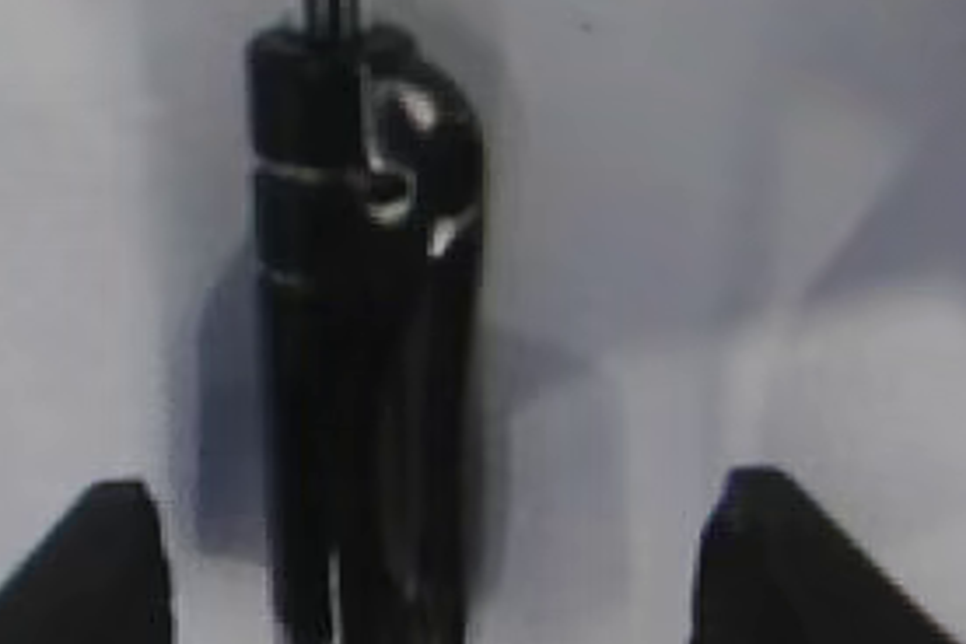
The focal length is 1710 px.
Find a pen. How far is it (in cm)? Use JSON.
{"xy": [362, 127], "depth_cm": 11.2}
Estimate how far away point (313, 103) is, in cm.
11.2
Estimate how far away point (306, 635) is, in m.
0.12
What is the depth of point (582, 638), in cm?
13.2
